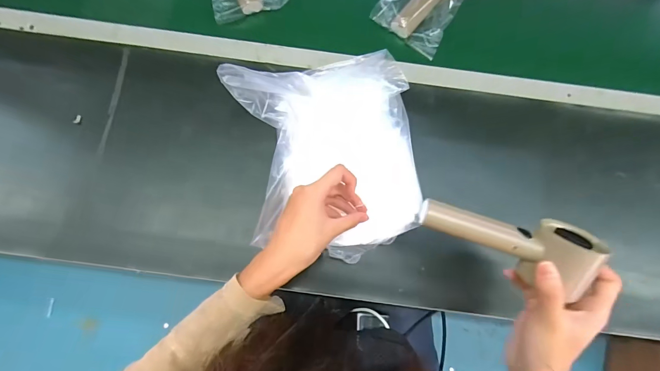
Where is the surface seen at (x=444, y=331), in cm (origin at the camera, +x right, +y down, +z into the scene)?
(17.9, 22.9, 51.3)

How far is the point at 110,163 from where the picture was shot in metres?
0.44

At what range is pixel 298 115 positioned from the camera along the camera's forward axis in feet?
1.30

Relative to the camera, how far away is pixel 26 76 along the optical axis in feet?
1.58

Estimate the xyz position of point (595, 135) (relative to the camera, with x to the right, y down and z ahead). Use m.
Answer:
(0.372, -0.070, 0.458)

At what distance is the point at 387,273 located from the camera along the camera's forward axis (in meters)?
0.49

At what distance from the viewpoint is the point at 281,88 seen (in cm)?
39.4

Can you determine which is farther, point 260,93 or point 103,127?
point 103,127

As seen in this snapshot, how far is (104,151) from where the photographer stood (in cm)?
43.5

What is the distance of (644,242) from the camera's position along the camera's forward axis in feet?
1.42

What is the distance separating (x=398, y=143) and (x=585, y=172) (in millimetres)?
275

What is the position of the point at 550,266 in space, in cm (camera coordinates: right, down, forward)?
(18.9, 6.9, 27.9)

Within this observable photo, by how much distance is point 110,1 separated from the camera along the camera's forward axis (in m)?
0.50

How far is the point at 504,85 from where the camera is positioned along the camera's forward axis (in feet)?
1.52

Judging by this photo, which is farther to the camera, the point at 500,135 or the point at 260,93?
the point at 500,135

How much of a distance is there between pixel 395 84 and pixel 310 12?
0.22m

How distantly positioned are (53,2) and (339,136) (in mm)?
617

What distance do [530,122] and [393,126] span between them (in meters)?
0.20

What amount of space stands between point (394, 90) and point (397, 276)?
0.27 m

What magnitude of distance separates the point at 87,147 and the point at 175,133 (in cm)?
11.1
